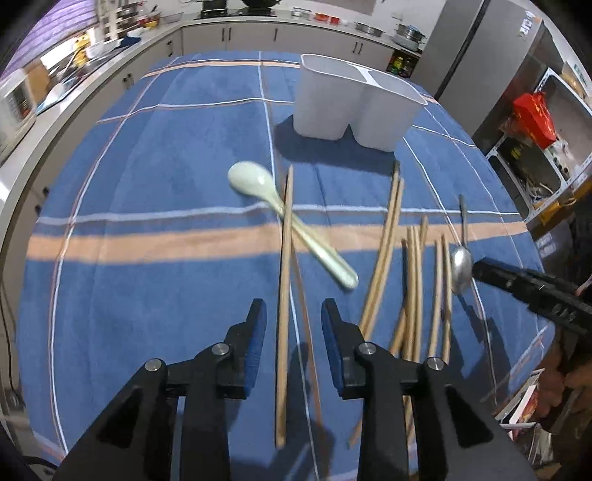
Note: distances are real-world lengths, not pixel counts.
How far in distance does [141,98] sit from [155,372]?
425 mm

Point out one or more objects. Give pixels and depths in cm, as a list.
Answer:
- white holder (356,107): 21.7 cm
- metal spoon (461,271): 19.8 cm
- blue cloth (154,280): 15.2 cm
- pale green spoon (316,244): 18.9 cm

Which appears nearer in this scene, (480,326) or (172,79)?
(480,326)

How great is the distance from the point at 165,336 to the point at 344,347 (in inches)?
5.05

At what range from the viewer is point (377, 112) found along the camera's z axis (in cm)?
21.8

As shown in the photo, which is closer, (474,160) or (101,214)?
(101,214)

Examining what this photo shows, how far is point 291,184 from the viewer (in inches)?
8.42

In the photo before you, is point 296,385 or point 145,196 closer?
point 296,385

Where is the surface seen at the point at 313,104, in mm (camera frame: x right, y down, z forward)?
(20, -154, 211)

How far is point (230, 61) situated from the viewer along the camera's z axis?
0.364 meters

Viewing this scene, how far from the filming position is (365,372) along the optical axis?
67 millimetres

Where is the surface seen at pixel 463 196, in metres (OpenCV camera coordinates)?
(0.261, -0.078, 0.275)

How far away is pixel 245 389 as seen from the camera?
65mm

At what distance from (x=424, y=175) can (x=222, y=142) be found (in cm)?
26.9

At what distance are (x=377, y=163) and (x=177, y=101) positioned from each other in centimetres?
30.7

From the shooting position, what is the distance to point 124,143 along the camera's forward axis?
0.209m

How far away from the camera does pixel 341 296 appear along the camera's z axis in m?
0.174

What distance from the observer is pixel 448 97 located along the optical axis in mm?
1115
